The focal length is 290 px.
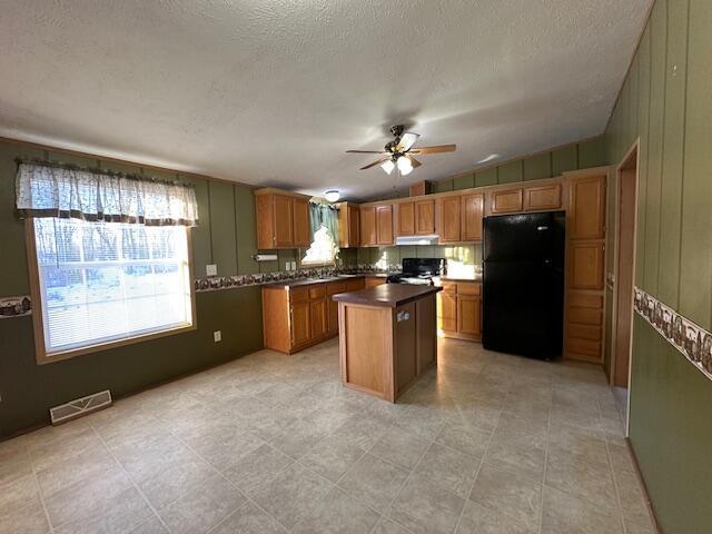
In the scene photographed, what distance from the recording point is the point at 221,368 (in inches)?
139

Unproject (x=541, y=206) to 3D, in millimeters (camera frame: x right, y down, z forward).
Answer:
(2341, -766, 3682)

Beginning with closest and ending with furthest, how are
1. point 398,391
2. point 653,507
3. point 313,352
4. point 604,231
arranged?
1. point 653,507
2. point 398,391
3. point 604,231
4. point 313,352

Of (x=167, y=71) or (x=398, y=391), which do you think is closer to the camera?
(x=167, y=71)

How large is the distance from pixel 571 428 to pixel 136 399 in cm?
376

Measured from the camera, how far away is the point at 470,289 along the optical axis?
13.6 ft

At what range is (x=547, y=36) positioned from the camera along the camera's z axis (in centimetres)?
171

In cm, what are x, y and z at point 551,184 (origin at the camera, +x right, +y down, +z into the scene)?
(242, -103, 361)

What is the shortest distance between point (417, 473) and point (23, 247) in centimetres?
338

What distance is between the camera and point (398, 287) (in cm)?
332

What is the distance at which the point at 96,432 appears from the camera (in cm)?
231

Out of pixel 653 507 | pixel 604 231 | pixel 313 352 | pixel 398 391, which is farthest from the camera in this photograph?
pixel 313 352

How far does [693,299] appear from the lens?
1.08m

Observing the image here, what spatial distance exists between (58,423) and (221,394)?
124cm

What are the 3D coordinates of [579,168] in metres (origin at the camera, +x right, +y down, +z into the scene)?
(2.93, -1.30, 3.83)

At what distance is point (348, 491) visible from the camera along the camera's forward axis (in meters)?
1.66

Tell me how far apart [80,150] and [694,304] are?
13.5 ft

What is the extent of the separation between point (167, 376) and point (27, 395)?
1.03 m

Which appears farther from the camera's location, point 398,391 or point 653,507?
point 398,391

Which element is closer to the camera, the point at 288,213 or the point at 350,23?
the point at 350,23

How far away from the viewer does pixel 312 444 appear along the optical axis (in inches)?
82.0

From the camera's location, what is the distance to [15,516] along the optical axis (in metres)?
1.56

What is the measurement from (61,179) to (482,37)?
132 inches
